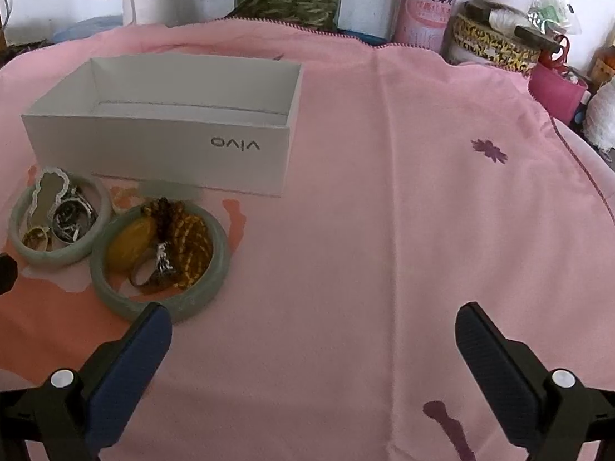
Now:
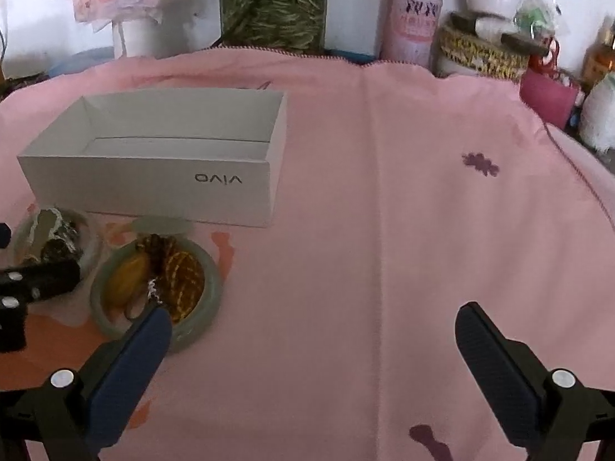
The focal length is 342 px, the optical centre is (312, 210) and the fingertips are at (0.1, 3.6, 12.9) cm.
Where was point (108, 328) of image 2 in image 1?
[110, 296]
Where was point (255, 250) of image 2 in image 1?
[267, 220]
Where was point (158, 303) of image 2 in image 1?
[167, 270]
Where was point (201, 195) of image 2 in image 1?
[214, 161]
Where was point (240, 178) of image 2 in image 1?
[258, 144]
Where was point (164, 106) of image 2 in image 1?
[176, 71]
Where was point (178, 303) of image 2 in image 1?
[186, 269]
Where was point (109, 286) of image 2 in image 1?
[112, 251]
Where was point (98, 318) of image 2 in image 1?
[99, 284]
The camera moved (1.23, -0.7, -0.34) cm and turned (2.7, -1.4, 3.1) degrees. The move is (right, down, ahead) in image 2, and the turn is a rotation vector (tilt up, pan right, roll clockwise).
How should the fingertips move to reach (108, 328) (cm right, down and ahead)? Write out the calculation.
Match in image 1: (110, 296)
Lens distortion: too large to triangulate
Depth ≈ 13.4 cm
Right of the camera ≈ -9.7 cm
Down from the camera ≈ 5.6 cm
From the fingertips = (right, down, depth) − fingertips = (-9.7, 5.6, 13.4) − (0.1, 3.6, 12.9) = (-9.8, 2.0, 0.5) cm
Is that point where the fingertips would close? no
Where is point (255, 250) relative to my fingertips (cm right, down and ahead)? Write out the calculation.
Match in image 1: (267, 220)
Lens distortion: small
Corrected for the turn = (267, 220) rotated by (-2.7, 1.4, -3.1) degrees = (276, 238)
Parallax in x = 276 − 255 = 21 px
Pixels from centre = 276 − 312 = -36 px
Depth = (focal length × move right − pixels from centre × move ahead) / parallax = (342 × 1.23 − (-36) × (-0.34)) / 21 = (420.66 − 12.24) / 21 = 408.42 / 21 = 19.4 cm
Right of the camera = (x − centre x) × depth / focal length = (255 − 312) × 19.4 / 342 = -3.2 cm
Down from the camera = (y − centre y) × depth / focal length = (250 − 210) × 19.4 / 342 = 2.3 cm
From the fingertips = (right, down, depth) − fingertips = (-3.2, 2.3, 19.4) − (0.1, 3.6, 12.9) = (-3.3, -1.3, 6.5) cm
Is that point where the fingertips would close? no
